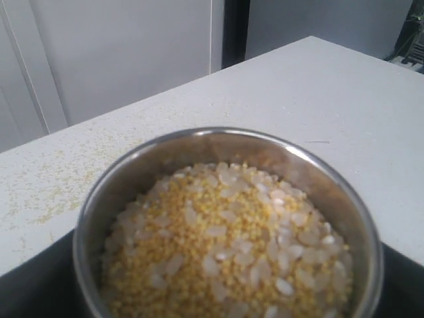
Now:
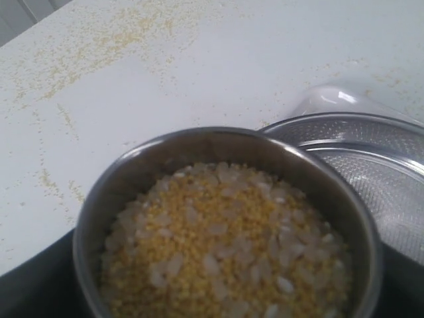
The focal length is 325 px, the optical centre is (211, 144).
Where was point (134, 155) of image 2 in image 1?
moved
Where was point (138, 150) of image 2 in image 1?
moved
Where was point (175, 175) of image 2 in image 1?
moved
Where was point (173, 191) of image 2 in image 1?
moved
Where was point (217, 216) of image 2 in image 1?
moved
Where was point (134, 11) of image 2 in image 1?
hidden
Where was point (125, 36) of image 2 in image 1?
hidden
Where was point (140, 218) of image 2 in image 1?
moved
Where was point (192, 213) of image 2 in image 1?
moved
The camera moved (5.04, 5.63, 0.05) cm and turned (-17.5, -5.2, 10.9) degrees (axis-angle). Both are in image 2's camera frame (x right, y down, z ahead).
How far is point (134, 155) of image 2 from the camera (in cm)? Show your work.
Same point in image 1: it moved, so can't triangulate
Depth by eye ≈ 10.0 cm
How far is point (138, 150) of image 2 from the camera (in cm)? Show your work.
Same point in image 1: it moved, so can't triangulate
Depth by eye ≈ 10.0 cm
